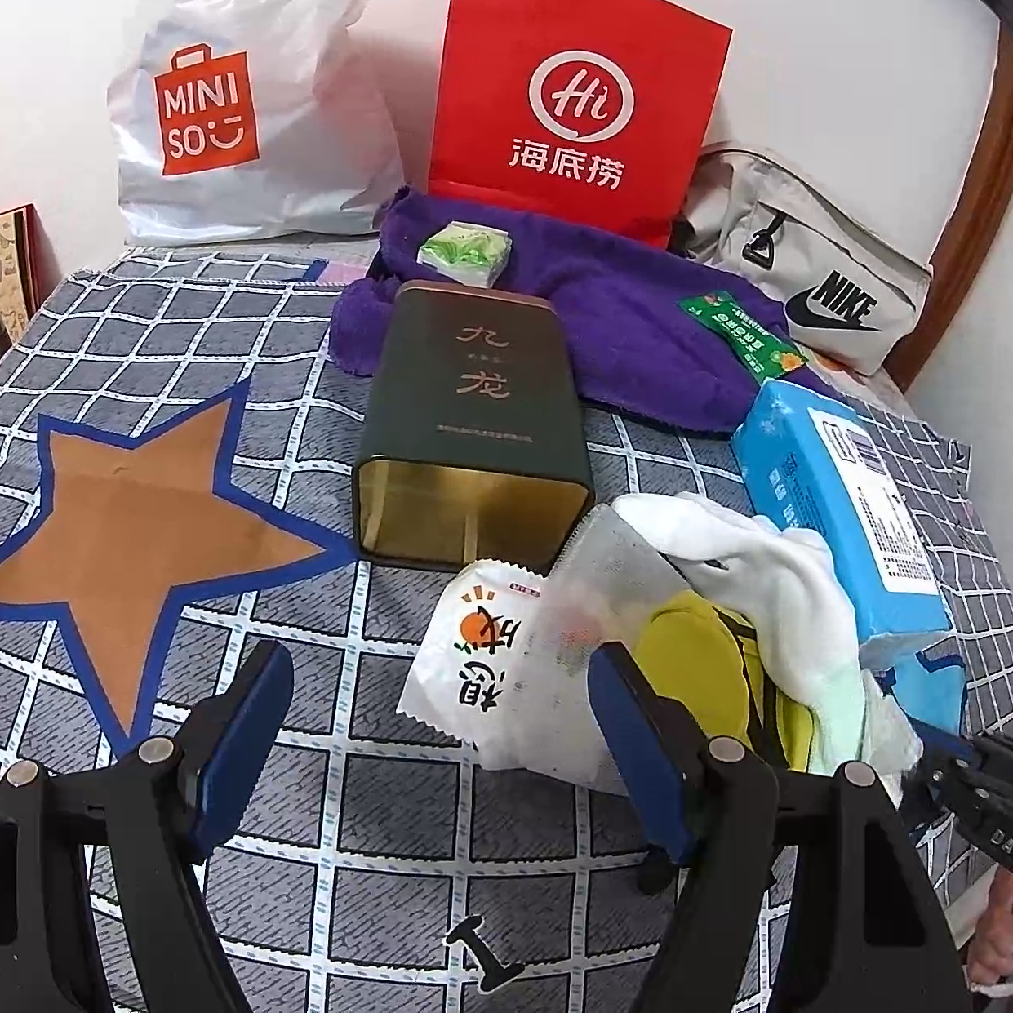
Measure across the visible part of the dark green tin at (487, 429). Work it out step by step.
Physical size ≈ 7.5 cm
Edge pixels: (365, 419), (585, 437)
Size in the image = √((585 - 365)² + (437 - 419)²) = 221 px
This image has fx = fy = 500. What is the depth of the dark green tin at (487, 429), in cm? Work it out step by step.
Depth = focal length · physical size / size in the image = 500 · 7.5 / 221 = 17.0 cm
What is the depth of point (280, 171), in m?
0.289
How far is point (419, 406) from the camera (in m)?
0.166
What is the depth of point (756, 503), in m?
0.245
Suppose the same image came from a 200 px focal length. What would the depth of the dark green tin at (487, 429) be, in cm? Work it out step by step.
Depth = focal length · physical size / size in the image = 200 · 7.5 / 221 = 6.8 cm
